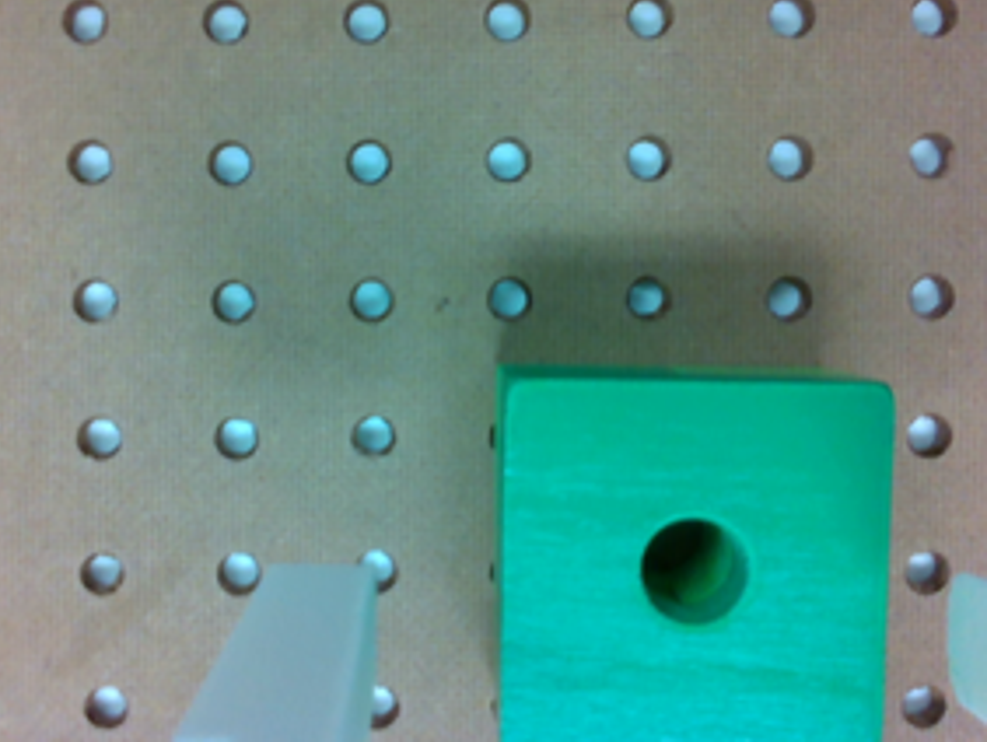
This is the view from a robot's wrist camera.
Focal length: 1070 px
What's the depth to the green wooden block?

7.5 inches

